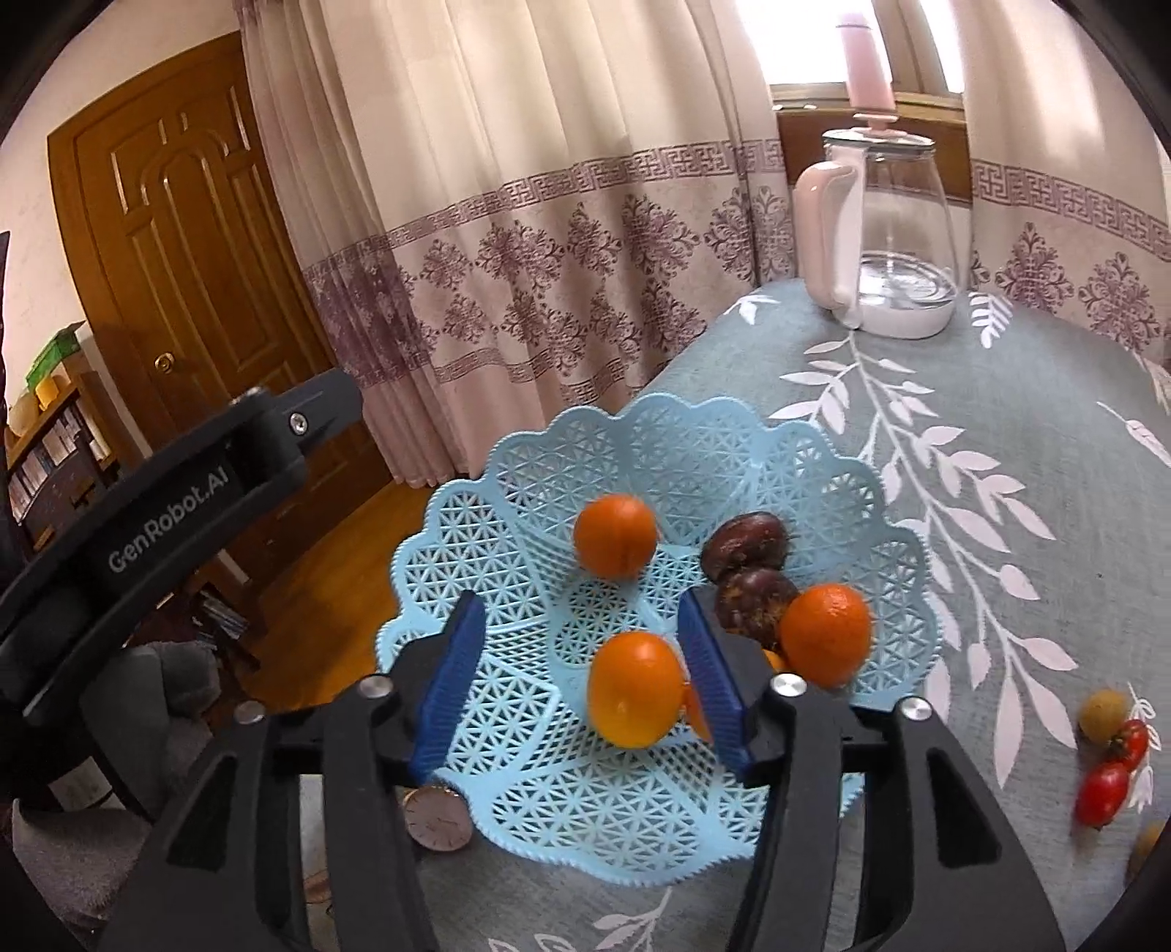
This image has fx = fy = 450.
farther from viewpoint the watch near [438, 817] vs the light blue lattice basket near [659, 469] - the light blue lattice basket
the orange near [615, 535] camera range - 20 cm
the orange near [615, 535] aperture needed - 4 cm
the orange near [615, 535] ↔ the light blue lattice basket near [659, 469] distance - 6 cm
